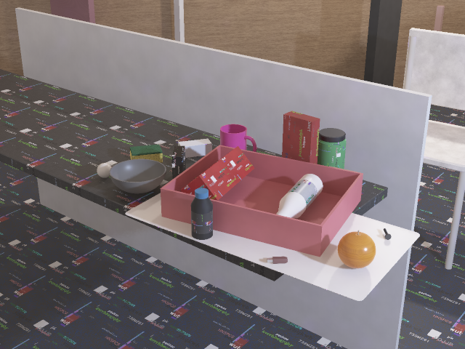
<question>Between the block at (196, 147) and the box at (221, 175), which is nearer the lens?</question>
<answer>The box is in front.</answer>
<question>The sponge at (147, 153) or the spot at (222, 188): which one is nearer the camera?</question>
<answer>It's the spot at (222, 188).</answer>
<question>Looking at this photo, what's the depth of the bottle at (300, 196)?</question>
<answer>Approximately 1.6 m.</answer>
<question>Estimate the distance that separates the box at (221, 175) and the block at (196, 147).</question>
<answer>~0.3 m</answer>
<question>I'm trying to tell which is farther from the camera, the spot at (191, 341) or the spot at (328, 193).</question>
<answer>The spot at (191, 341), it's more distant.</answer>
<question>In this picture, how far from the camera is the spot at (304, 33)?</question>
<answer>Depth: 4.4 m.</answer>
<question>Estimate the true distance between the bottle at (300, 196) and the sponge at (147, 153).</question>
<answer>My estimate is 0.5 m.</answer>
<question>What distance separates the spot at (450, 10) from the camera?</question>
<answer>4.5 m.</answer>
